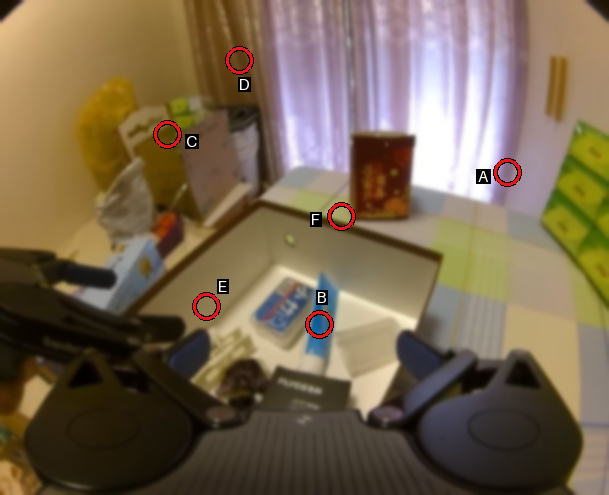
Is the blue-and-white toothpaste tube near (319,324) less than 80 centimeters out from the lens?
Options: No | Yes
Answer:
Yes
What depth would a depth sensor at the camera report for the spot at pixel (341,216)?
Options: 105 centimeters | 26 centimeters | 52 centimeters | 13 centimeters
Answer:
52 centimeters
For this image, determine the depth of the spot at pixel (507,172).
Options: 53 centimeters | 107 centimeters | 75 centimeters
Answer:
107 centimeters
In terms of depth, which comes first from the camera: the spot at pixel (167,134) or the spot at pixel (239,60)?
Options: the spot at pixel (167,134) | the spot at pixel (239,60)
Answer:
the spot at pixel (167,134)
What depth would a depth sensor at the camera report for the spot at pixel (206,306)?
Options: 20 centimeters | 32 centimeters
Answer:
32 centimeters
